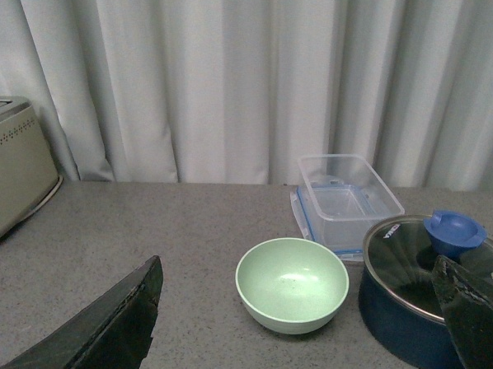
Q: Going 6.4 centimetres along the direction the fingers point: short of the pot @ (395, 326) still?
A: yes
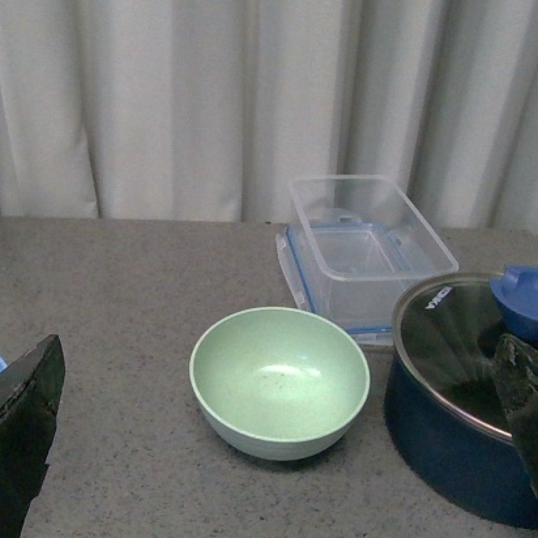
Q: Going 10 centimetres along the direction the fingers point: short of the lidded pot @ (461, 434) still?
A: yes
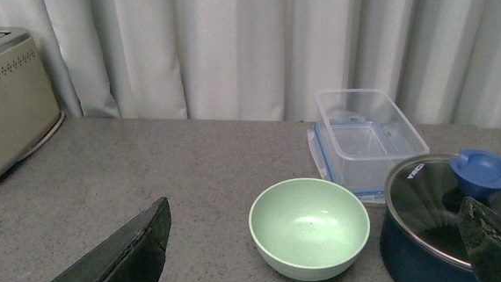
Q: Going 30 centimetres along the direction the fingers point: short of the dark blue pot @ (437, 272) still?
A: no
